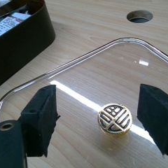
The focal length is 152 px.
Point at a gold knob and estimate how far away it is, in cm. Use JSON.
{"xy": [115, 118], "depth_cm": 14.6}
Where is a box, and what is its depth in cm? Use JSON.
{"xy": [6, 45], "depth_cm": 21.9}
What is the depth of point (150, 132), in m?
0.089
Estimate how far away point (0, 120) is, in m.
0.200
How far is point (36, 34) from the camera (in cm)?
25.3
